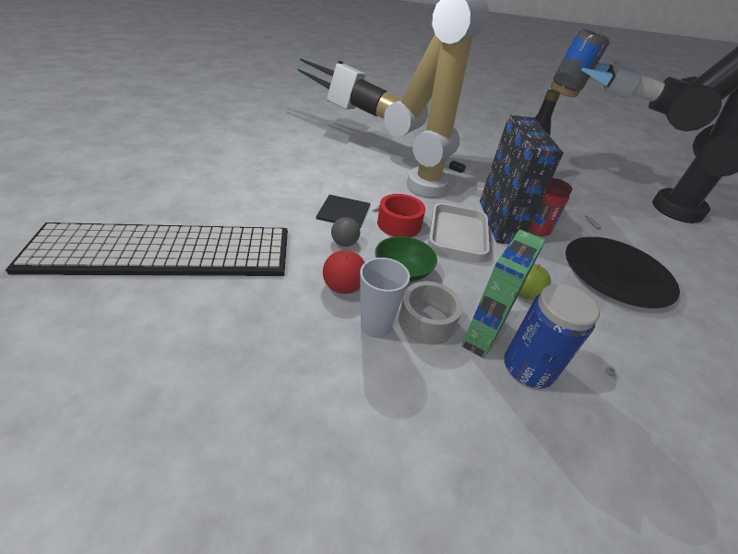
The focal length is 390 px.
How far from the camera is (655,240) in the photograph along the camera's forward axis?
918mm

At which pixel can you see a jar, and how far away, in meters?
(578, 59), 0.898 meters

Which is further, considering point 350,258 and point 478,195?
point 478,195

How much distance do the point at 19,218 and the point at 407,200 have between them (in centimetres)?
75.0

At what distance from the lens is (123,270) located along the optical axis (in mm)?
652

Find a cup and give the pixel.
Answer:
(380, 300)

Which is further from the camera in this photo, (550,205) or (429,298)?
(550,205)

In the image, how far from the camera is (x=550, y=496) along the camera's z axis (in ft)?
1.536

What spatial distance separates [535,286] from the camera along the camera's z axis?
0.679 meters

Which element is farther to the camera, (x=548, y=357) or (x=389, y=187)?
(x=389, y=187)

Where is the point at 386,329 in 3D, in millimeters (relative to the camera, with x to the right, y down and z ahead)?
(28, 80, 607)

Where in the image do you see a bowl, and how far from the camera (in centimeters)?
(409, 255), 76.3 centimeters

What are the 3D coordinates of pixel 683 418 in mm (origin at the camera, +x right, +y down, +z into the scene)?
(452, 204, 567)

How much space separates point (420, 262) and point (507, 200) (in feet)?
0.750

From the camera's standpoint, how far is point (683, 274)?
0.829m

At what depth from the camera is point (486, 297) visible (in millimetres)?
544

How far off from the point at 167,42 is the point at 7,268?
4.907ft

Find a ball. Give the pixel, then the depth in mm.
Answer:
(345, 232), 739 mm

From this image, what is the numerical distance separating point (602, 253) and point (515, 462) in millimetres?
555

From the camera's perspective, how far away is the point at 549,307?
1.632 ft

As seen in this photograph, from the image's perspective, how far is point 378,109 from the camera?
973mm
